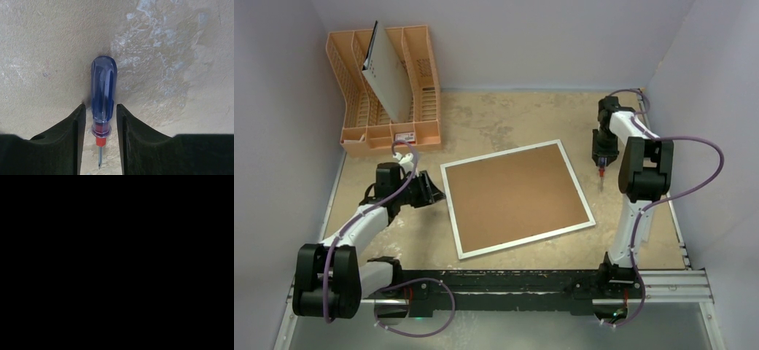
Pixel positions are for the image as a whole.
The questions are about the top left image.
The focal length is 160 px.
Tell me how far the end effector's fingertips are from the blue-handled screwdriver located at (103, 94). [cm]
2.7
